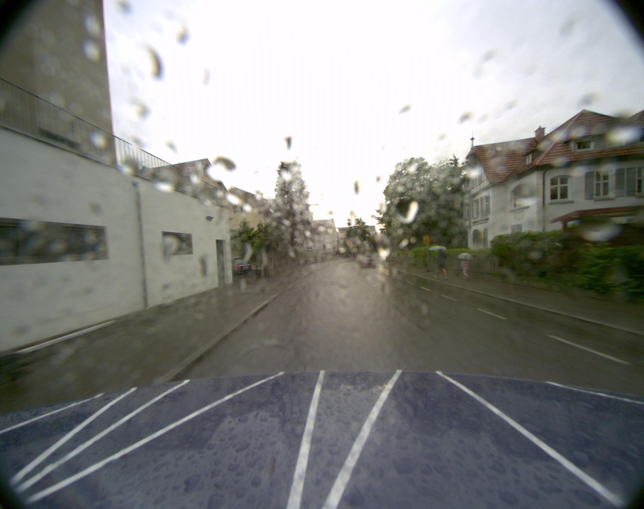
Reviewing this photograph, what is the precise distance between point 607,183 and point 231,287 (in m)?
26.6

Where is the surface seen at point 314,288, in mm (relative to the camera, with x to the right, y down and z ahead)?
(-410, 1541, 11090)

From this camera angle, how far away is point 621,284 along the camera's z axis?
5.66 meters

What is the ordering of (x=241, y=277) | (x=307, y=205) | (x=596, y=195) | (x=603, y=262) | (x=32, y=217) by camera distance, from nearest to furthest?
(x=32, y=217)
(x=603, y=262)
(x=241, y=277)
(x=596, y=195)
(x=307, y=205)

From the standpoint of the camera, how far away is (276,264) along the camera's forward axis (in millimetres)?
16800

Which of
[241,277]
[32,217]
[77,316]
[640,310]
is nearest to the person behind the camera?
[32,217]

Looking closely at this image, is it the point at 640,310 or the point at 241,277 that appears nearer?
the point at 640,310

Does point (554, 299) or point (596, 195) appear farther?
point (596, 195)

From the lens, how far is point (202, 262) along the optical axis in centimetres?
872

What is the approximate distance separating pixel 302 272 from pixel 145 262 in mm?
14239

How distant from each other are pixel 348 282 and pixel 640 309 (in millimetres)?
9961

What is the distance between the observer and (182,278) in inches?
299

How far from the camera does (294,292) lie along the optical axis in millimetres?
9833

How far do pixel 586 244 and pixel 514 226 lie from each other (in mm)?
16352

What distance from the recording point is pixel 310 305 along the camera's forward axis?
294 inches

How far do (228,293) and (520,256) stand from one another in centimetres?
1162

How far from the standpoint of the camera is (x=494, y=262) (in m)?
10.3

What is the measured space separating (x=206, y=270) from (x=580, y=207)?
25266 mm

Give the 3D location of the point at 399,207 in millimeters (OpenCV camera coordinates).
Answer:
(11153, -7223, 33084)

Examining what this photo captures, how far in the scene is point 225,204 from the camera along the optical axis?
25.7m

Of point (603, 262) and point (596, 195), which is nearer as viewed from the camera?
point (603, 262)

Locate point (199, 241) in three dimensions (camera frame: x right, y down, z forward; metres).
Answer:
(-4.71, -0.60, 8.61)

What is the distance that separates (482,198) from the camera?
2412 cm
